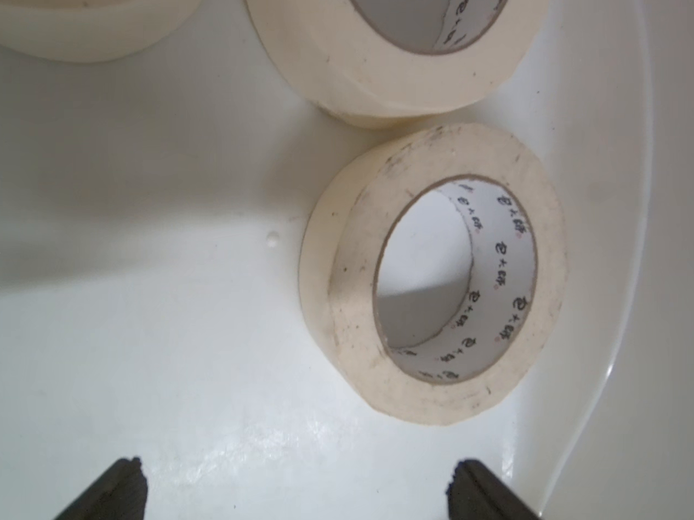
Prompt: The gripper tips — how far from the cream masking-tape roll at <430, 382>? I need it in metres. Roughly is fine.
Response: About 0.08 meters

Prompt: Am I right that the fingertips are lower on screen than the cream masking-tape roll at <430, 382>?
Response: Yes

